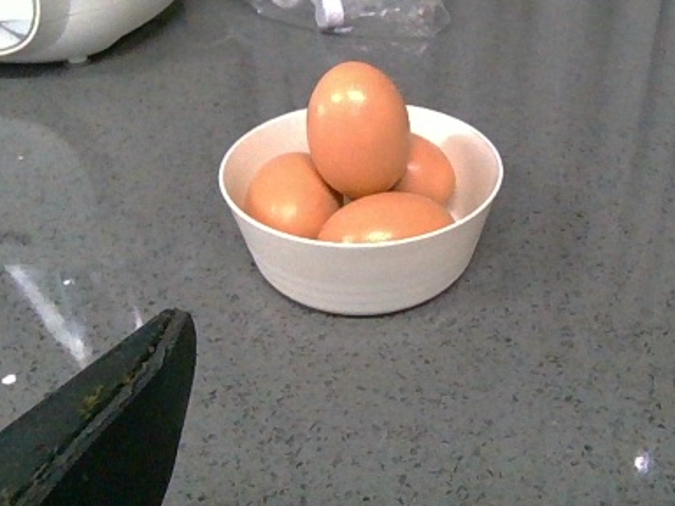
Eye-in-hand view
<question>gap between jaw tips and the bowl at x=360, y=256, in inches? Tell me briefly.</question>
<answer>The gap from the gripper tips to the bowl at x=360, y=256 is around 6.0 inches.</answer>
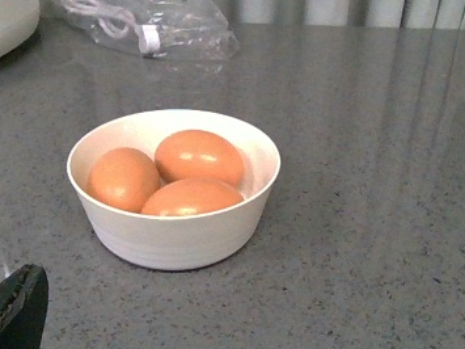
<question>gap between jaw tips and the white bowl at x=174, y=238, in inches? Tell me briefly.</question>
<answer>The gap from the gripper tips to the white bowl at x=174, y=238 is around 6.1 inches.</answer>
